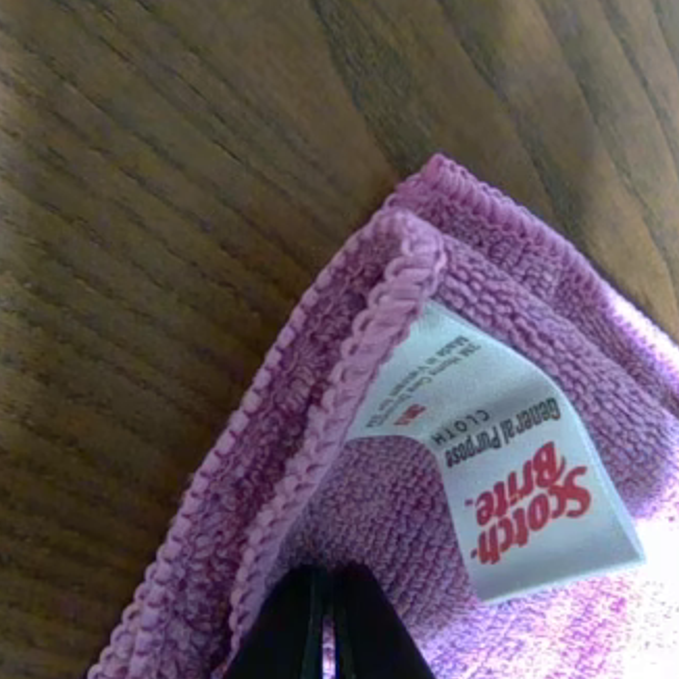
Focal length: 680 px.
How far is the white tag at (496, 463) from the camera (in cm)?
10.1
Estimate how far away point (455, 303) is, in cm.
9.2
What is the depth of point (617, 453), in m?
0.118
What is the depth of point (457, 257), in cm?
9.2
